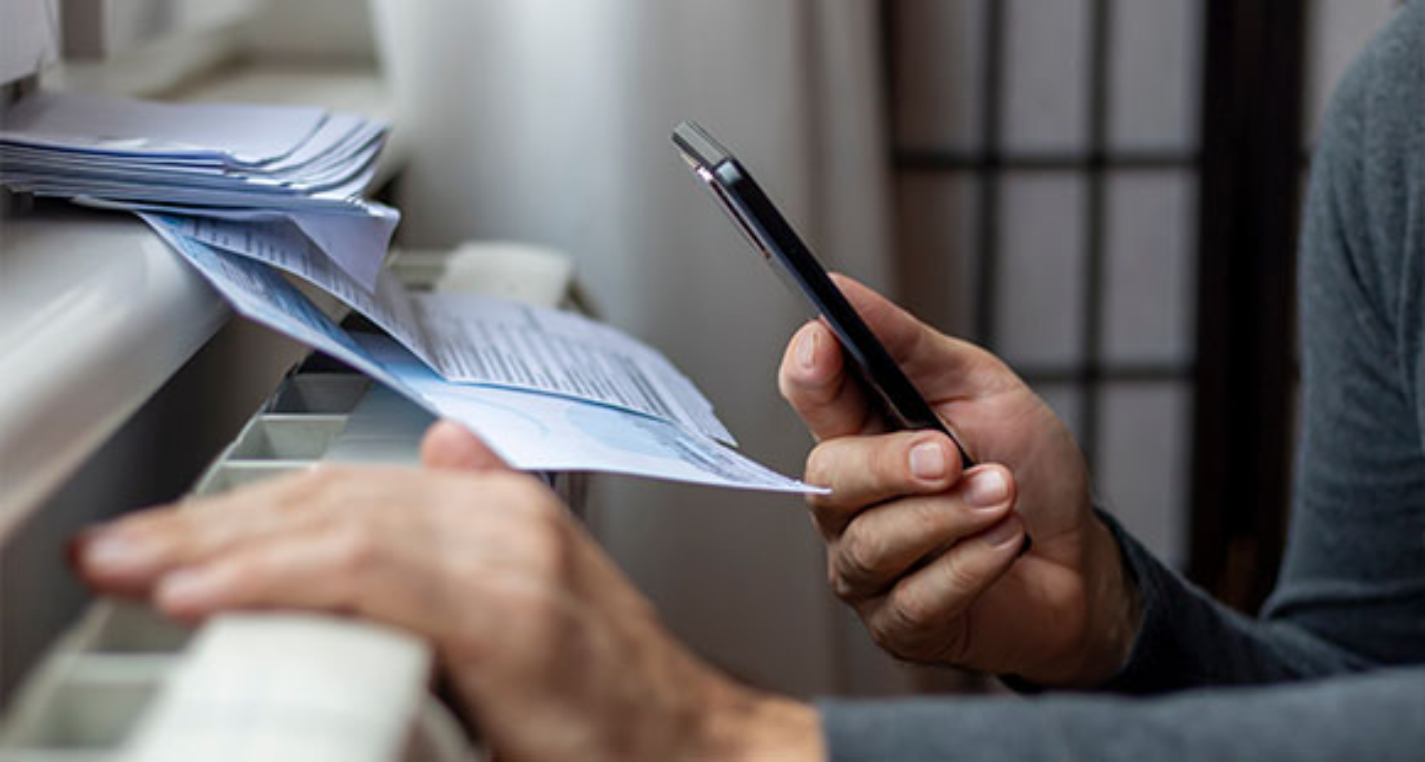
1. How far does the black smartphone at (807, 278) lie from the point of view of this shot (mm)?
765mm
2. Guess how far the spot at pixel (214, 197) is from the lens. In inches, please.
31.4in
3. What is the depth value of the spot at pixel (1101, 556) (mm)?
944mm
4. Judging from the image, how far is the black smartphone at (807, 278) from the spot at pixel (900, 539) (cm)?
13.4cm
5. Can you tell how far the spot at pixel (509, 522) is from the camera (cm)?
60.9cm
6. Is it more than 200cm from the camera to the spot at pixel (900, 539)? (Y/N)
N
